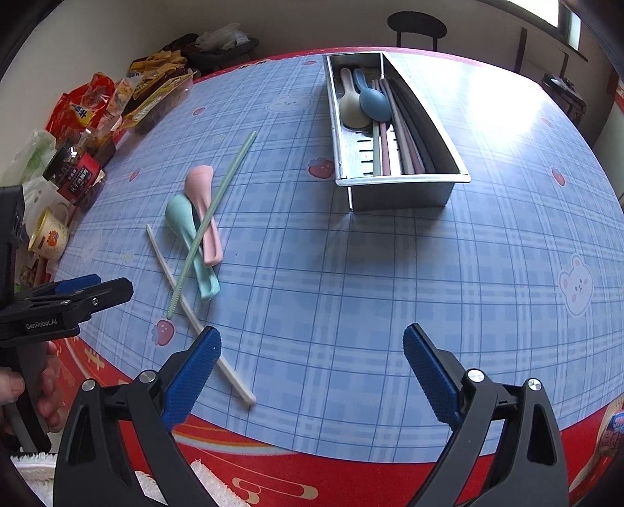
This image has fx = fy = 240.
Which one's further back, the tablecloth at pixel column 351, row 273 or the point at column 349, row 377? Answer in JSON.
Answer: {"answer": "tablecloth at pixel column 351, row 273"}
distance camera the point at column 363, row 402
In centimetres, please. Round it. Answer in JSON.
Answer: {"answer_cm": 13}
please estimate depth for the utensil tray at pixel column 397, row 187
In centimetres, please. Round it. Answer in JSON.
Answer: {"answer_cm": 15}
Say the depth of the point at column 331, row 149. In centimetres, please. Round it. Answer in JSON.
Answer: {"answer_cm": 22}
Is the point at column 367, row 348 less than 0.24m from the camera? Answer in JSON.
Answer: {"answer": true}
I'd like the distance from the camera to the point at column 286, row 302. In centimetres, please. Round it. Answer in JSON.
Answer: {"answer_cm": 17}
